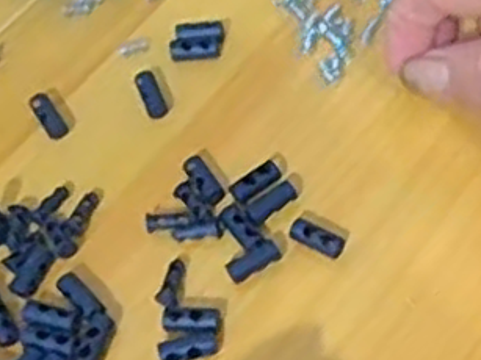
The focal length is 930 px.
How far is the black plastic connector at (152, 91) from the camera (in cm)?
34.4
